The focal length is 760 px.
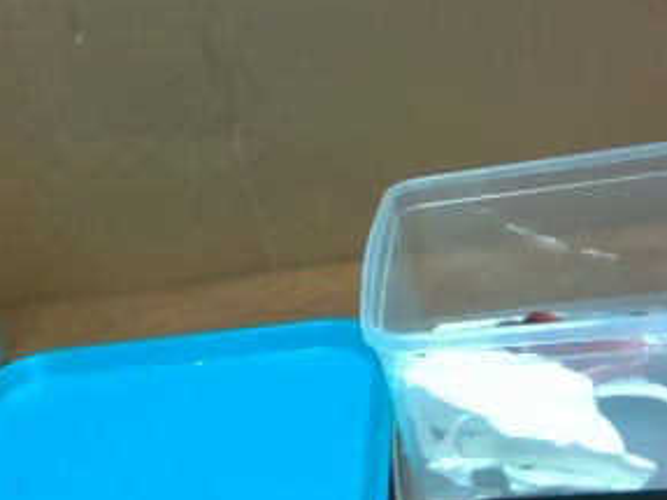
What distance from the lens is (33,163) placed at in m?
0.618

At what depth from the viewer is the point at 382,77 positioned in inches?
22.66

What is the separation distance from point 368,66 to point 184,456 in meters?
0.316

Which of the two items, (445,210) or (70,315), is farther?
(70,315)

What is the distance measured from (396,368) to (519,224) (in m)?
0.180

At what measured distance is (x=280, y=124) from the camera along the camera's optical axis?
59.5 cm

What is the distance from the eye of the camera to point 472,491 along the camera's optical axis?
339 millimetres

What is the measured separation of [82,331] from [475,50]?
0.376 metres

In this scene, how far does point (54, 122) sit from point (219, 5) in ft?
0.548

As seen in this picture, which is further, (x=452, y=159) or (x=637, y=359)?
(x=452, y=159)

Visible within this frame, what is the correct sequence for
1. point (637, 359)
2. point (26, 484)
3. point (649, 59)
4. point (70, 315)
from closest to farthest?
point (637, 359) → point (26, 484) → point (649, 59) → point (70, 315)

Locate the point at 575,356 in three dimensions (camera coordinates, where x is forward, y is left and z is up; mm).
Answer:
(296, -91, -41)

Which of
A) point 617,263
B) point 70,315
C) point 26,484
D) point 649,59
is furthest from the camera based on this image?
point 70,315

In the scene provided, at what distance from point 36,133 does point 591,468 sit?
0.491 m

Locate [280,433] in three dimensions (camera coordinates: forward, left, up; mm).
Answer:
(425, 31, -105)

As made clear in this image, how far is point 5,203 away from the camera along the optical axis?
2.084ft

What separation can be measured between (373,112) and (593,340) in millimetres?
332

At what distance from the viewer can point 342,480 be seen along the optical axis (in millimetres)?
379

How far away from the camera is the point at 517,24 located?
0.555 metres

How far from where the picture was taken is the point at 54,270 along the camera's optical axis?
659 millimetres

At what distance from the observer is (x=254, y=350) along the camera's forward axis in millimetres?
510

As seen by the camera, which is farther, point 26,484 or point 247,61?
point 247,61

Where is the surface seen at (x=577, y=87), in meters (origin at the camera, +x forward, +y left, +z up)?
(0.571, -0.173, 0.116)
